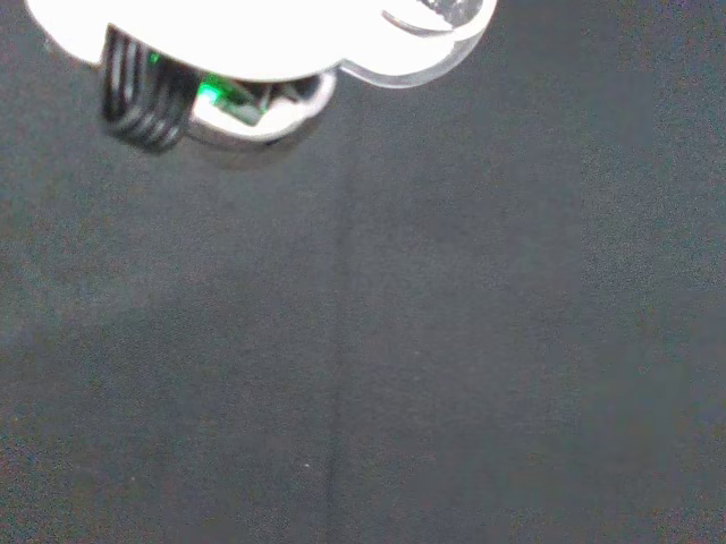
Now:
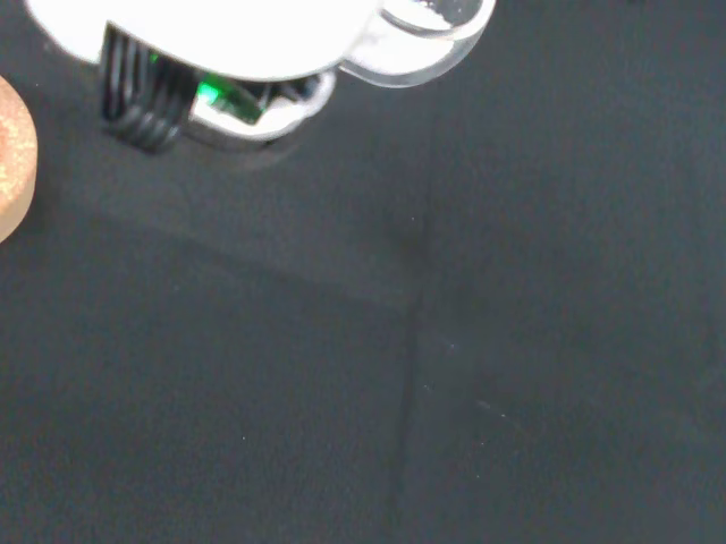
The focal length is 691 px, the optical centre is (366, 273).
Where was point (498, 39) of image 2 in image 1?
[438, 142]
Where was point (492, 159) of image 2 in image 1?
[447, 327]
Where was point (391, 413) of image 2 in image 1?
out of view
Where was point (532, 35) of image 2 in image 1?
[491, 125]
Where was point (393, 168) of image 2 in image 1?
[273, 387]
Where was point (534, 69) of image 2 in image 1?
[501, 172]
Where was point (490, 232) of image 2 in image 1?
[456, 455]
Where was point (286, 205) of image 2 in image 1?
[71, 510]
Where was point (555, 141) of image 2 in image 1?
[548, 272]
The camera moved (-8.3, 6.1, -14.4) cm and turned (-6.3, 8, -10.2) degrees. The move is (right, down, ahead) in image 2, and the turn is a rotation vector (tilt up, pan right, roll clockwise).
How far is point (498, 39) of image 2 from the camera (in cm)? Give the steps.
In image 1: (438, 142)
Lens distortion: small
With the camera's turn undone = (438, 142) rotated by (6.3, -8, 10.2) degrees = (372, 69)
Parallax in x = 372 − 498 = -126 px
Pixels from centre = 372 − 366 = 6 px
Depth = (focal length × move right − pixels from centre × move ahead) / parallax = (691 × (-8.3) − 6 × (-14.4)) / (-126) = (-5735.3 − (-86.4)) / (-126) = -5648.9 / (-126) = 44.8 cm
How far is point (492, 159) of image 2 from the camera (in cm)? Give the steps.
In image 1: (447, 327)
Lens distortion: small
With the camera's turn undone = (447, 327) rotated by (6.3, -8, 10.2) degrees = (346, 256)
Parallax in x = 346 − 492 = -146 px
Pixels from centre = 346 − 366 = -20 px
Depth = (focal length × move right − pixels from centre × move ahead) / parallax = (691 × (-8.3) − (-20) × (-14.4)) / (-146) = (-5735.3 − 288) / (-146) = -6023.3 / (-146) = 41.3 cm
